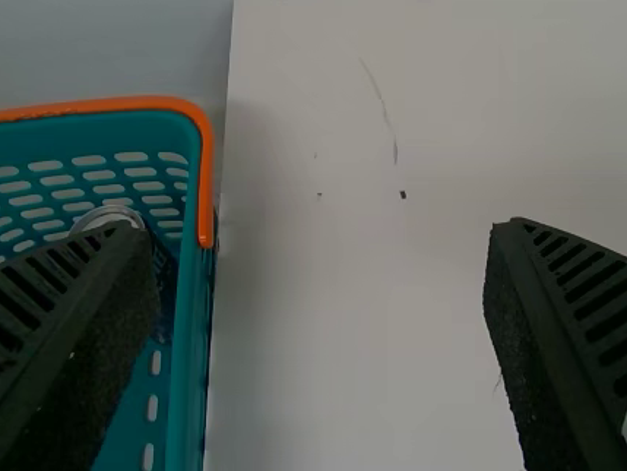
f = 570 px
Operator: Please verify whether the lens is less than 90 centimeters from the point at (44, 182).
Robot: Yes.
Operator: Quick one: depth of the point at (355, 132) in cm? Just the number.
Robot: 41.7
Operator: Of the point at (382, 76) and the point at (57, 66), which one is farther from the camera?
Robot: point at (57, 66)
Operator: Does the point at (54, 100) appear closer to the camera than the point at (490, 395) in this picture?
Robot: No.
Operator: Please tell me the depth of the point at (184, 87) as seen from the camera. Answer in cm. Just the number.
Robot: 60.4
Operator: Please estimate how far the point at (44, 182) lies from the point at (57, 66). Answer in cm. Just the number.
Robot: 17.4
